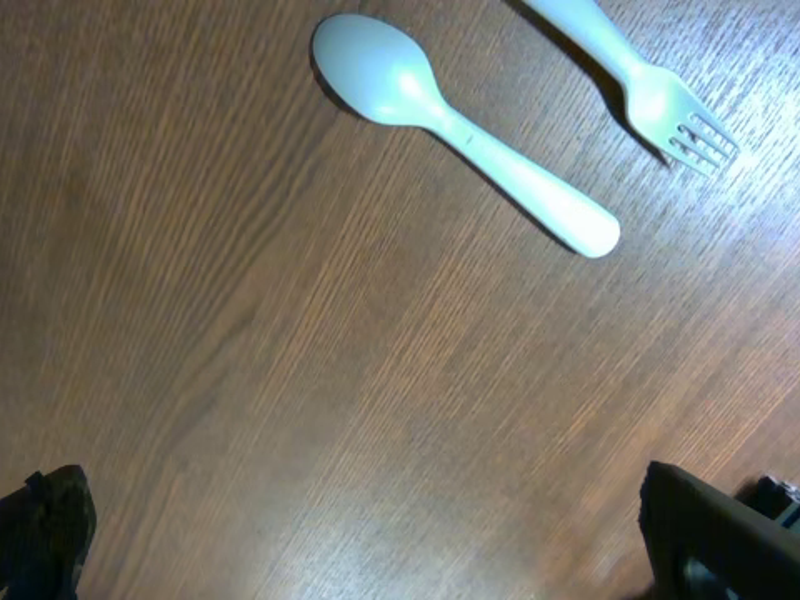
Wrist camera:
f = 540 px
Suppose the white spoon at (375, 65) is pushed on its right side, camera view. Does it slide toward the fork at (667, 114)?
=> no
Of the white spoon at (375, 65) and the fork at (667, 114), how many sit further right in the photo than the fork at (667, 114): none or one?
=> none
